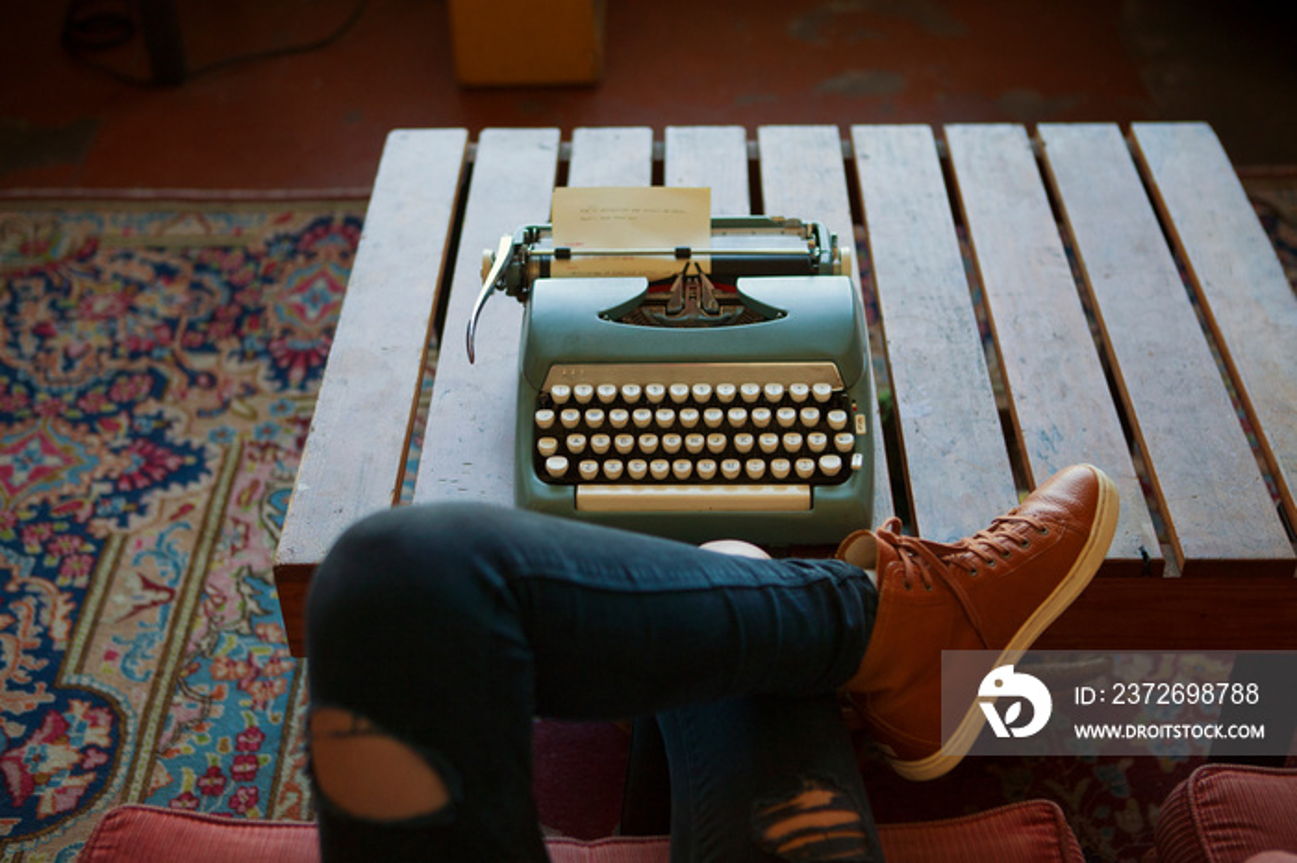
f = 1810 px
* **real distance the vintage typewriter seen at (693, 387) to the typewriter keyboard seen at (697, 434) (cm):** 4
* **the wooden slat seen at (371, 360) range from camera (cm):** 167
* **camera range to the brown leather boot seen at (968, 606) (cm):** 143
* **the vintage typewriter seen at (693, 387) camera distance (cm):** 149
* **the typewriter keyboard seen at (697, 434) camera depth (cm):** 149
